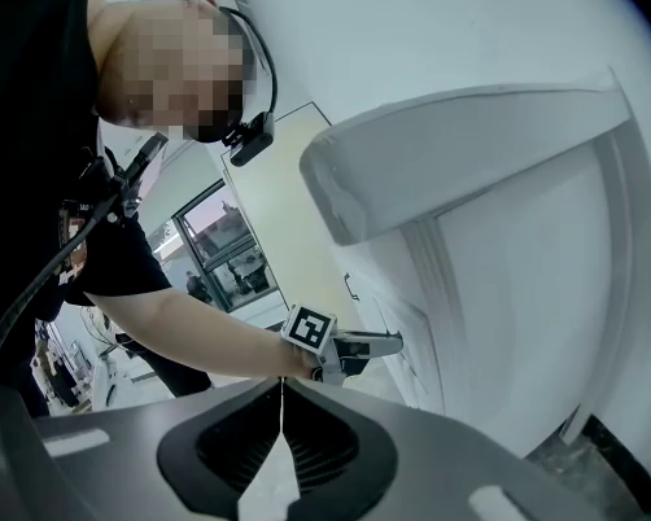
depth to the surface at (269, 310):
2.13 m
closer one (the surface at (301, 241), the surface at (145, 200)):
The surface at (301, 241)
front-most of the surface at (195, 342), the surface at (371, 366):
The surface at (195, 342)
sensor-to-surface at (274, 196) distance:
1.37 m
the surface at (274, 196) to the surface at (358, 228) straight line:
1.42 m
est. distance the surface at (371, 366) to the surface at (301, 241):
0.90 m
sensor-to-surface at (358, 228) distance:
0.08 m
d(the surface at (269, 310), the surface at (195, 342)):
2.02 m
